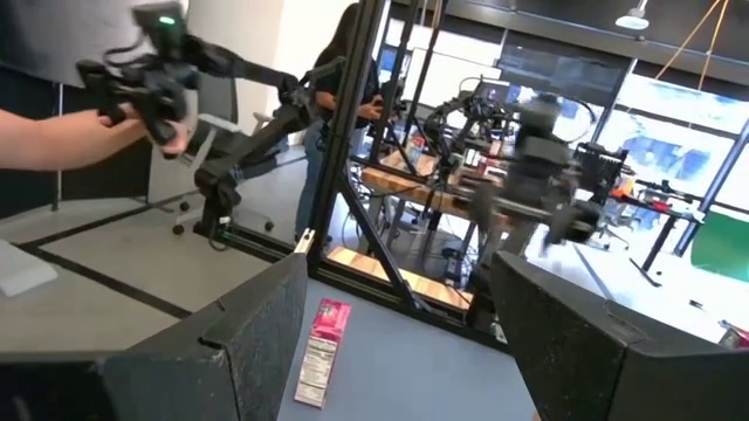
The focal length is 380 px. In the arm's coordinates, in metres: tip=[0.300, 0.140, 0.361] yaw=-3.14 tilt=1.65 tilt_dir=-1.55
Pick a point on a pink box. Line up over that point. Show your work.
Pink box: at (329, 325)
Spot straight below the gripper: below the picture
Error right in the picture ~ -0.009 m
Error up in the picture ~ 0.310 m
Picture right, in the arm's axes = (cos(yaw), sin(yaw)) = (cos(-3.14), sin(-3.14)) = (-1.000, -0.002)
Picture up, in the arm's axes = (-sin(yaw), cos(yaw)) = (0.002, -1.000)
Move = error right * picture right + error up * picture up = -0.009 * (-1.000, -0.002) + 0.310 * (0.002, -1.000) = (0.010, -0.310) m
Target = tip + move = (0.300, 0.140) + (0.010, -0.310) = (0.310, -0.170) m
Length of the move = sqrt(0.010**2 + (-0.310)**2) = 0.310 m
Lined up before the move (within 0.02 m)? 0.310 >= 0.02, so no
